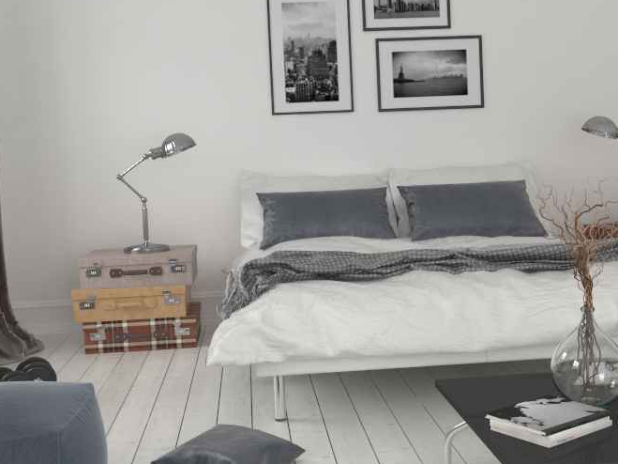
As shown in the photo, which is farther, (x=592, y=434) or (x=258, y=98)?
(x=258, y=98)

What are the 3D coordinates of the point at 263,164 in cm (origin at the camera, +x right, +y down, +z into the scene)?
(-30, -45, 551)

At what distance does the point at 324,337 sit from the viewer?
3.26 metres

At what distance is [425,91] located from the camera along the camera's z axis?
5.54m

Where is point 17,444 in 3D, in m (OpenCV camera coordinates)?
(-0.76, 0.55, 2.19)

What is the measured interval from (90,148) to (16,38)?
33.2 inches

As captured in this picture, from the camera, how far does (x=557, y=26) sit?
5587 mm

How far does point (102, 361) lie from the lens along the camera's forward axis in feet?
15.2

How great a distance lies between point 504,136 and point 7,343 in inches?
134

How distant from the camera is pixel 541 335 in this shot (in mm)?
3276

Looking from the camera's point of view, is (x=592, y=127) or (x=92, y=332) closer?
(x=92, y=332)

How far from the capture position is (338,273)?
373 cm

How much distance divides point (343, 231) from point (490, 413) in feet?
8.91

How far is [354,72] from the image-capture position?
5.50 meters

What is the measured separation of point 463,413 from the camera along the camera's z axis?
2375mm

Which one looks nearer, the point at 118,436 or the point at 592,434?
the point at 592,434

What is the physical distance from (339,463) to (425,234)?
87.9 inches

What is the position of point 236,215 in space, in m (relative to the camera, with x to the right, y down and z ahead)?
(-0.48, -0.11, 5.52)

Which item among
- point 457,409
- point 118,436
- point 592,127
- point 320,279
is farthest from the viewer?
point 592,127

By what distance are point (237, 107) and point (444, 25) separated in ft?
4.87

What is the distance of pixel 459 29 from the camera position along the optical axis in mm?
5535

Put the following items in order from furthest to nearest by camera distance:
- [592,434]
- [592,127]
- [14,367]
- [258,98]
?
[258,98] > [592,127] > [14,367] > [592,434]

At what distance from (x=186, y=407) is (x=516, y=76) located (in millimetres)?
3278
